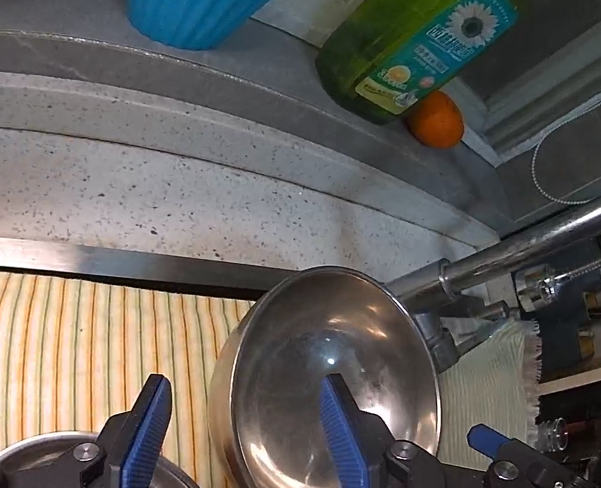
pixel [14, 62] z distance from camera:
16.3cm.
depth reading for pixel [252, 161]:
31.2cm.
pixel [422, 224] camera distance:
47.5cm.
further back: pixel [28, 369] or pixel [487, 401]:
Pixel [487, 401].
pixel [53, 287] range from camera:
16.4cm.
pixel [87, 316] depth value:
16.6cm.
